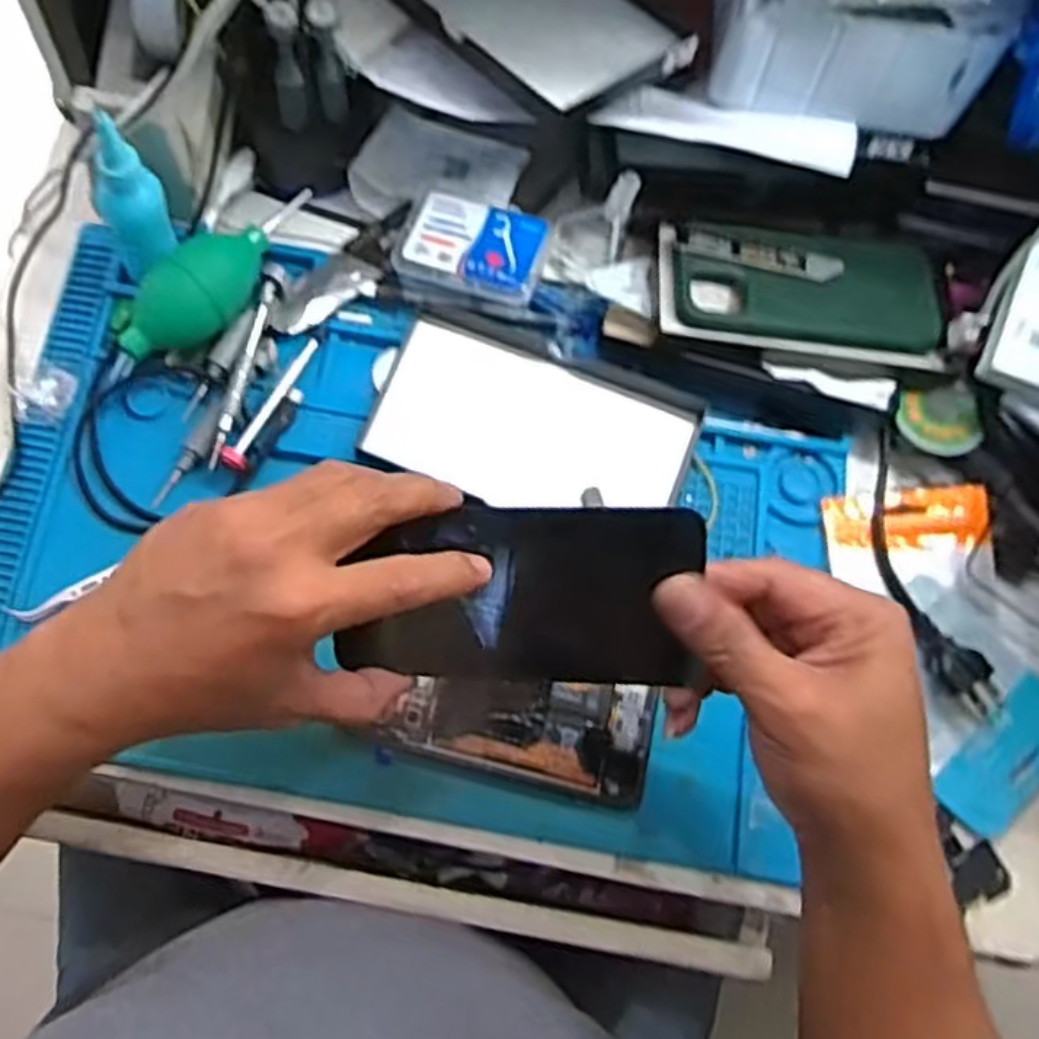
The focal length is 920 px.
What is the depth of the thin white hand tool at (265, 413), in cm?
52.9
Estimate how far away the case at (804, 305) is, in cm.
53.1
